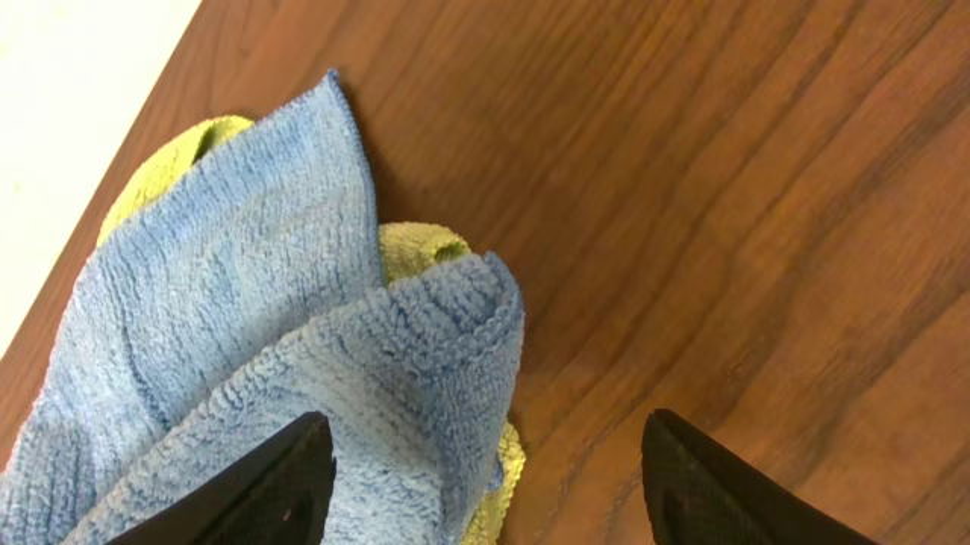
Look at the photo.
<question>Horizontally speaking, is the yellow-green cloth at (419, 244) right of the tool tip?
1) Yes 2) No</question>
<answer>2</answer>
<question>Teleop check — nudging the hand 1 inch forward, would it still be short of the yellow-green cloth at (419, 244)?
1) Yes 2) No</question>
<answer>1</answer>
